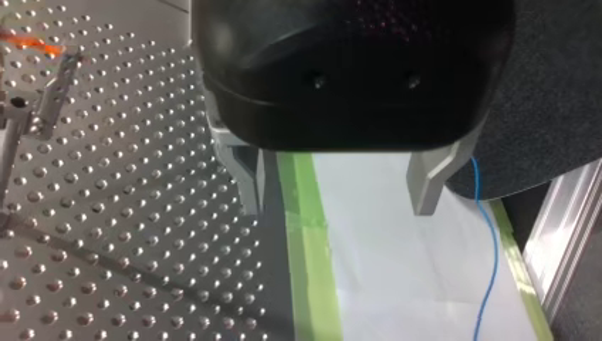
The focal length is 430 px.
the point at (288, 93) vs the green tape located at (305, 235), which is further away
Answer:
It's the green tape located at (305, 235).
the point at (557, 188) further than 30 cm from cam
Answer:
Yes
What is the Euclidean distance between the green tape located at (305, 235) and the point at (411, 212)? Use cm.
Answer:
Around 19.0 cm, point to point.
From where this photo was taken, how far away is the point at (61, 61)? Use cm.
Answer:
Approximately 17.2 cm.
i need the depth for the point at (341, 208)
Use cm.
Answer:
Approximately 47.2 cm.
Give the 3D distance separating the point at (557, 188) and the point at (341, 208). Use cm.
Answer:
Estimated: 39.2 cm.
